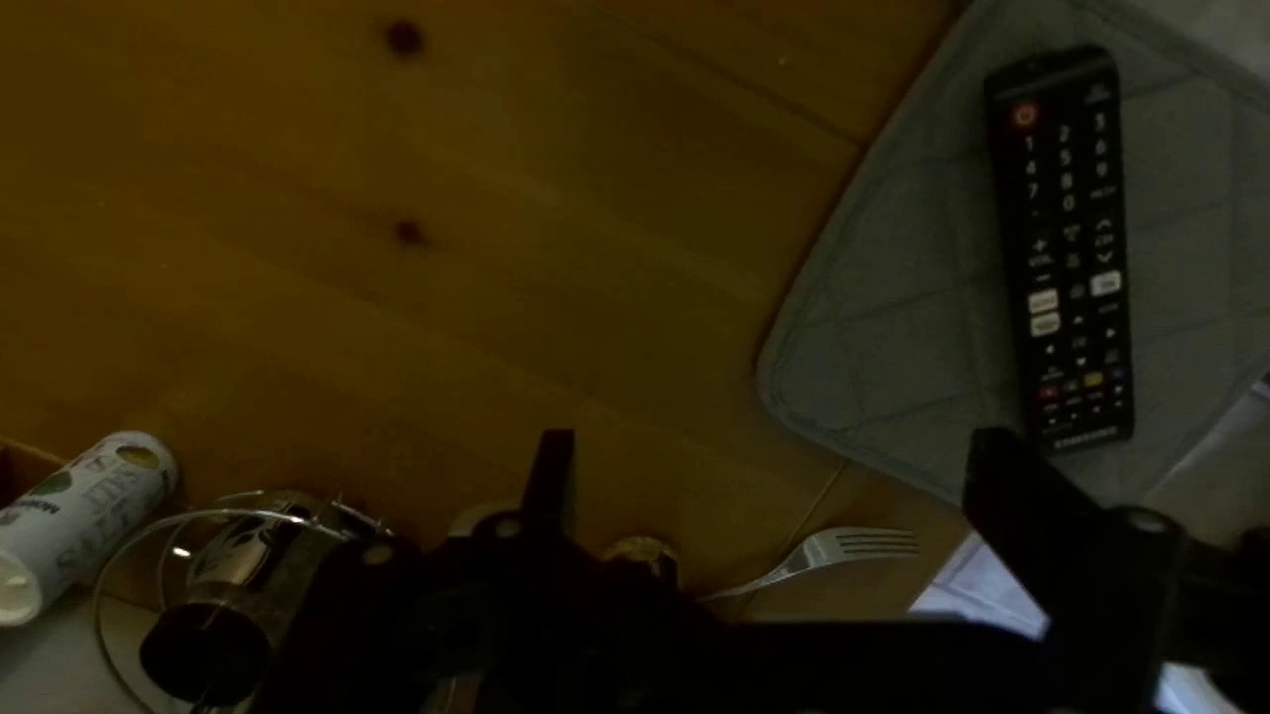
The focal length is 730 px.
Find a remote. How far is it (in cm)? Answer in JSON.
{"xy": [1067, 248], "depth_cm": 27.2}
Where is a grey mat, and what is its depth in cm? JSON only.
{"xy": [893, 337], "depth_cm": 31.8}
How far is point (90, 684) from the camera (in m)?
0.409
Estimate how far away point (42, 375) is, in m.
0.350
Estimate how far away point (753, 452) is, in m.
0.353
